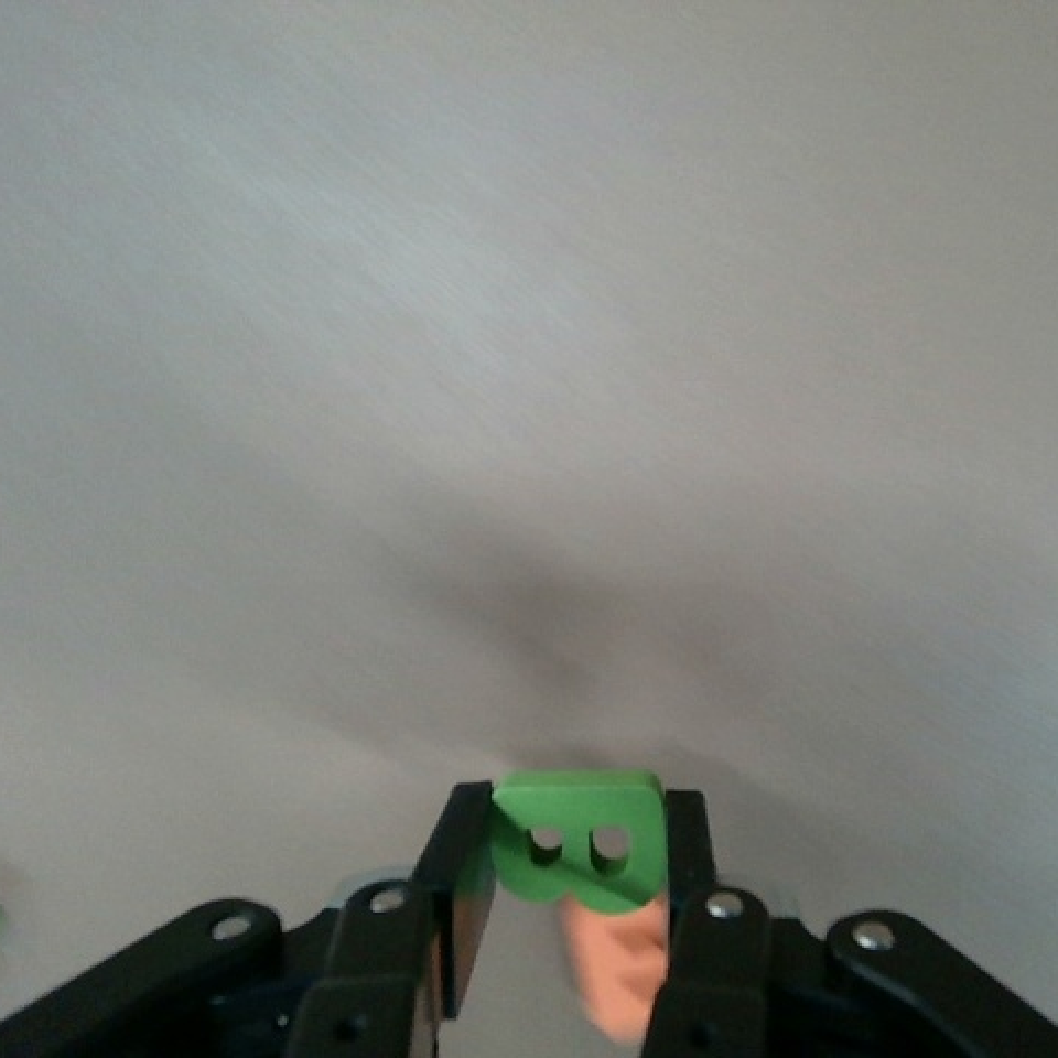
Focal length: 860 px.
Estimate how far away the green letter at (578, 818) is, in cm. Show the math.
Actual size ~ 2.2 cm
Endpoints: (578, 772), (578, 900)
Size in pixels = 900 - 772 = 128 px
Depth = focal length * actual size / size in pixels = 860 * 2.2 / 128 = 14.8 cm
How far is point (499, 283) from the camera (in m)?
0.177
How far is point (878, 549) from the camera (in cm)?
18.4
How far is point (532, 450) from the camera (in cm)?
18.1
